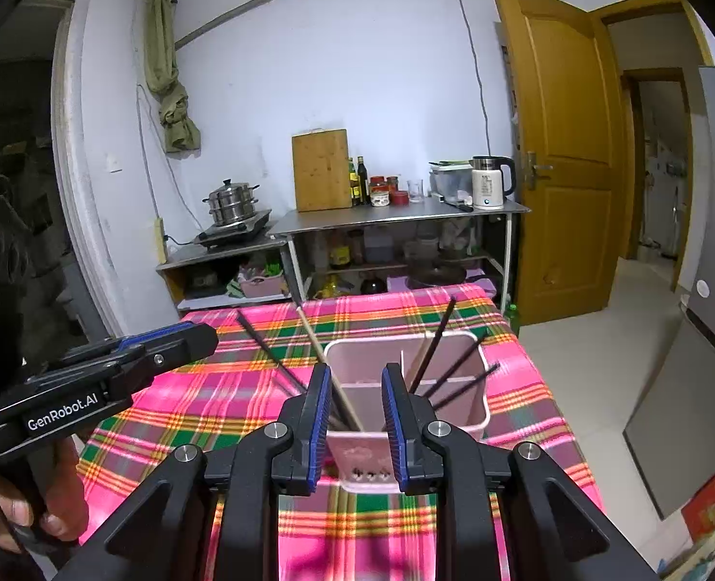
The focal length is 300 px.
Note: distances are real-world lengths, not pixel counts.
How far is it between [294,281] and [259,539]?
1369 millimetres

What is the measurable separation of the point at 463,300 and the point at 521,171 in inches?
40.26

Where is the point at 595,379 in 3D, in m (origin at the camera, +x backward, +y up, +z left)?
(-1.096, -0.435, -1.205)

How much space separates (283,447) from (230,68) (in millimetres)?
1959

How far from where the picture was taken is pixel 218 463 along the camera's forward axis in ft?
0.216

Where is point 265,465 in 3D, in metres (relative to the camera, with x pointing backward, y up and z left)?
(-0.064, -0.044, 0.023)

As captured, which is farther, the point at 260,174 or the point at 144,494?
the point at 260,174

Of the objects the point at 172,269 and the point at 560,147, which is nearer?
the point at 560,147

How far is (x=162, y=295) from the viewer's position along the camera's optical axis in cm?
134.0

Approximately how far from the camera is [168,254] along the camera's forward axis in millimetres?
1381

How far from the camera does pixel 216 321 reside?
66.7 cm

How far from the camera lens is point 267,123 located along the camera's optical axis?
1458 mm

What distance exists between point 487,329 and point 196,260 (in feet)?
4.305

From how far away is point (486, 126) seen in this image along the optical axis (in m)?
1.425

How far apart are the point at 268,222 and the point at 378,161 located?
70.5 cm

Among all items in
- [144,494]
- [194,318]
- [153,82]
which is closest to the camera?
[144,494]

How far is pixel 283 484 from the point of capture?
0.064 meters

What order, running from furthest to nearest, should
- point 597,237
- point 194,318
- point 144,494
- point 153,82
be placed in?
point 597,237
point 153,82
point 194,318
point 144,494

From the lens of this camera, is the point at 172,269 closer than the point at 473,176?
No

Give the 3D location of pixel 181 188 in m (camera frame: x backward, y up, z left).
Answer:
(-1.507, 0.627, 1.068)

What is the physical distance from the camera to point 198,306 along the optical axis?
4.680ft

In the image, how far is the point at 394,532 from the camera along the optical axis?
0.727 ft

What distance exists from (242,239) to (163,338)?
1.298 metres
